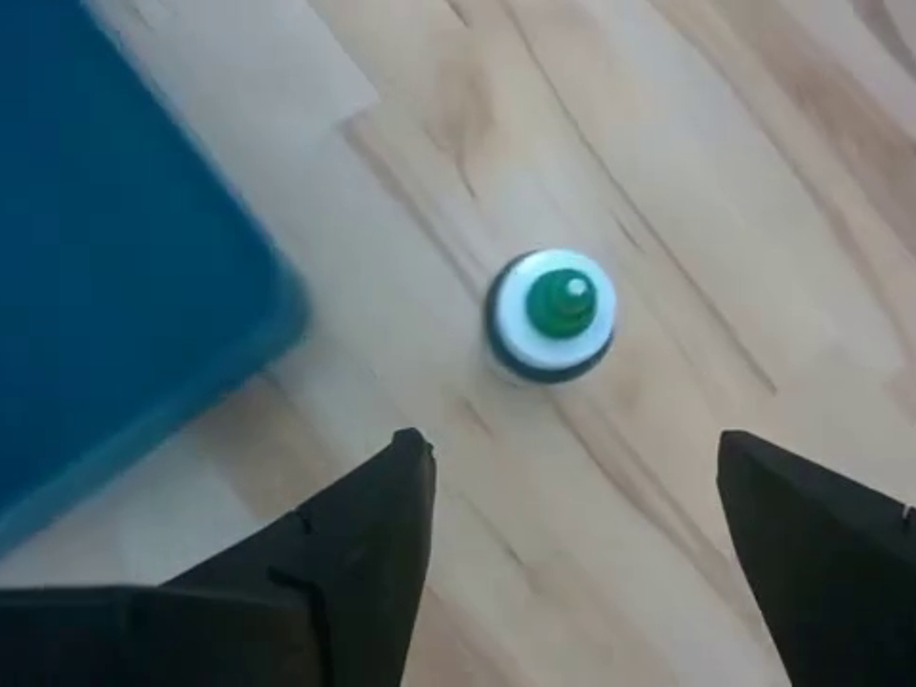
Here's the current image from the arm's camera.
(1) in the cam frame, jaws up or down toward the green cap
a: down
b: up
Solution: b
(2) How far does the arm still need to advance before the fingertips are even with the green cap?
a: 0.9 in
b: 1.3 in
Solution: b
